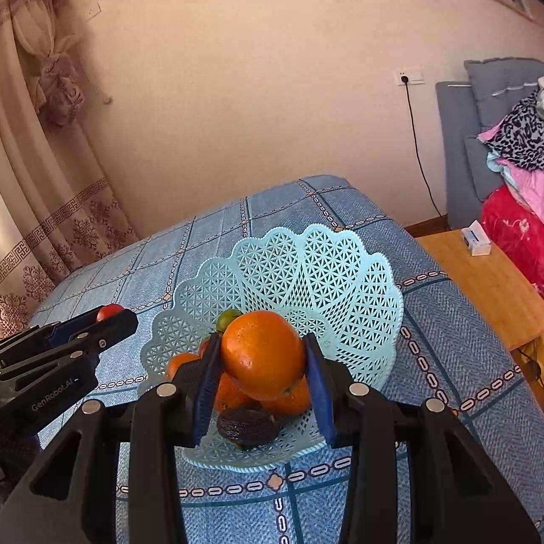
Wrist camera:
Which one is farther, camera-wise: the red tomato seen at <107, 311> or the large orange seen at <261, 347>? The red tomato sits farther back.
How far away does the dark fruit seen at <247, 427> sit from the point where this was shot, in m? Approximately 0.133 m.
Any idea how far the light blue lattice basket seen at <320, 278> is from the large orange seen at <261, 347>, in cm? Just about 15.1 cm.
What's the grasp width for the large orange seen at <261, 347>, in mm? My estimate is 34 mm.
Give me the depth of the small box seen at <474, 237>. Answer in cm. It's roughly 74.4 cm from the lens.
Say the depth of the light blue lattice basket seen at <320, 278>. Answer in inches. It's about 9.5 in away.
